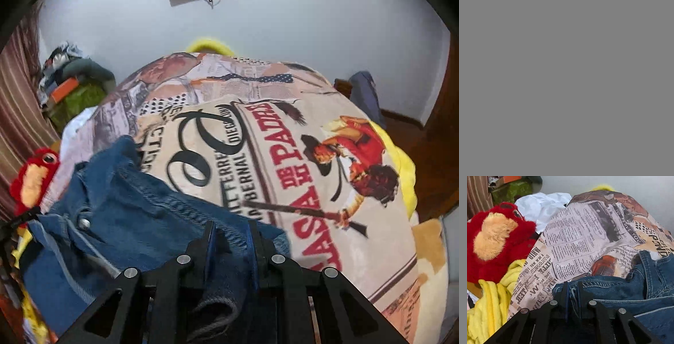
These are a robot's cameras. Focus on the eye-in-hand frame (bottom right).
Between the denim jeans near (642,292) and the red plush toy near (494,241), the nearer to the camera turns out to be the denim jeans.
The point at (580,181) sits 887 mm from the camera.
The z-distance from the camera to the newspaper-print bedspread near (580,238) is 244 mm.
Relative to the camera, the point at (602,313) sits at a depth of 61 mm.
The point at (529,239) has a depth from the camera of 271 mm.
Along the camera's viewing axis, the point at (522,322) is 51 mm out.
